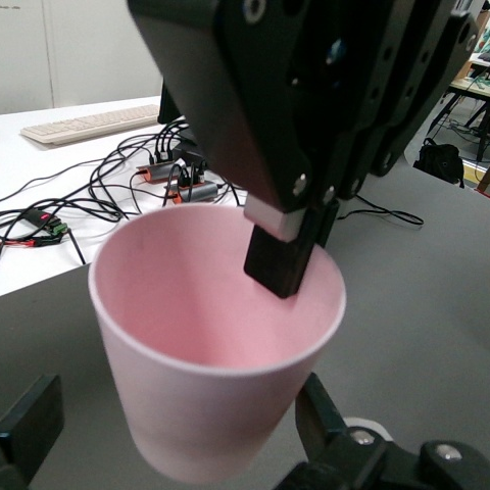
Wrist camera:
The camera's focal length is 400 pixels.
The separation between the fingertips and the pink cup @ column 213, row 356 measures 4 cm.
